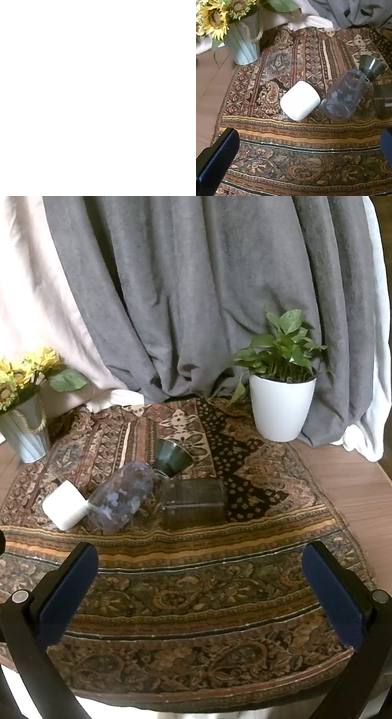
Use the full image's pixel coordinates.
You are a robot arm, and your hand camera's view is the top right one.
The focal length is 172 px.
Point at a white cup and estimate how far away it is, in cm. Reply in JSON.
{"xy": [300, 100], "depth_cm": 34.4}
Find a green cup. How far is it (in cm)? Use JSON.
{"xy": [371, 65], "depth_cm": 41.5}
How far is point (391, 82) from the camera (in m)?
0.44
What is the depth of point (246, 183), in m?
0.26
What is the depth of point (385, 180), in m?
0.25
